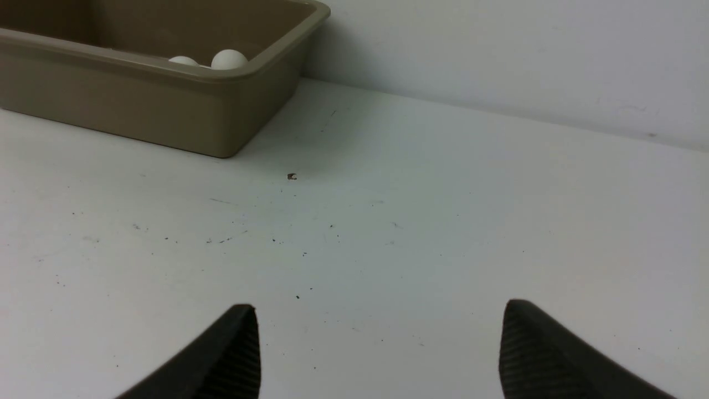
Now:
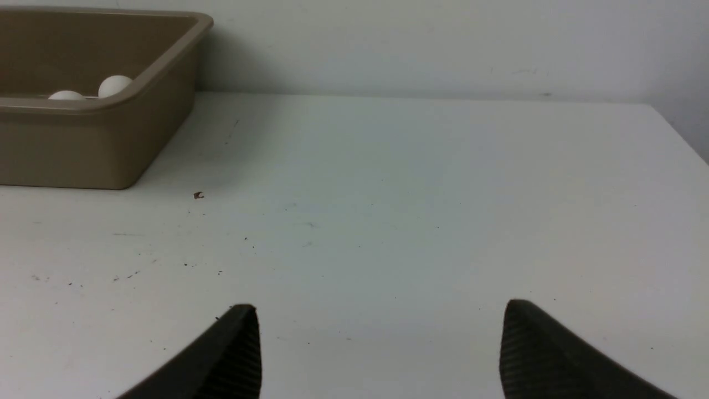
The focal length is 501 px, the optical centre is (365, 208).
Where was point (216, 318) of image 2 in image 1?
[296, 297]
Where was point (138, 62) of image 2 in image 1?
[251, 40]
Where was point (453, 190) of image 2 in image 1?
[544, 216]
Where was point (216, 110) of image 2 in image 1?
[316, 97]
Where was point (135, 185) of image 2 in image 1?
[235, 156]
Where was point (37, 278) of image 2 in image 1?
[138, 227]
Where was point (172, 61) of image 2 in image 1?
[290, 44]
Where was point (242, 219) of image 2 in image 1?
[330, 206]
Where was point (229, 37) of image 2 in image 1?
[341, 29]
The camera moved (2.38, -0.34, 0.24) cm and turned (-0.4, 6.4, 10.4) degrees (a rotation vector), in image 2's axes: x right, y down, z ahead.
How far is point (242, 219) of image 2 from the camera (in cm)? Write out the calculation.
Same point in image 1: (330, 206)
Lens distortion: small
Corrected for the turn = (330, 206) rotated by (0.4, -6.4, -10.4) degrees = (273, 214)
Shift in x = 273 - 242 = 31 px
Pixels from centre = 273 - 365 = -92 px
Depth = (focal length * move right - pixels from centre * move ahead) / shift = (501 * 2.38 - (-92) * 0.24) / 31 = (1192.38 - (-22.08)) / 31 = 1214.46 / 31 = 39.2 cm
